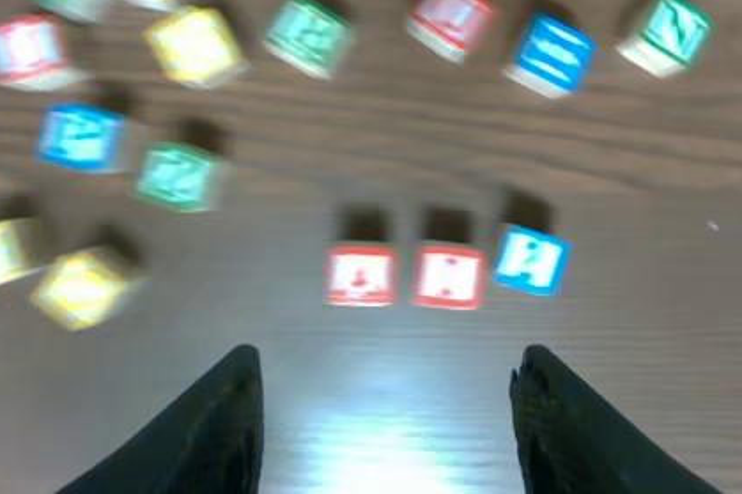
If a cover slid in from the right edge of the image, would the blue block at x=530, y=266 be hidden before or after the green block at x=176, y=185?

before

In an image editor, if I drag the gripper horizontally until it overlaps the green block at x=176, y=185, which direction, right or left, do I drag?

left

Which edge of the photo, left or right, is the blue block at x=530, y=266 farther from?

left

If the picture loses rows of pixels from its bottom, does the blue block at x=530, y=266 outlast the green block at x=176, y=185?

no

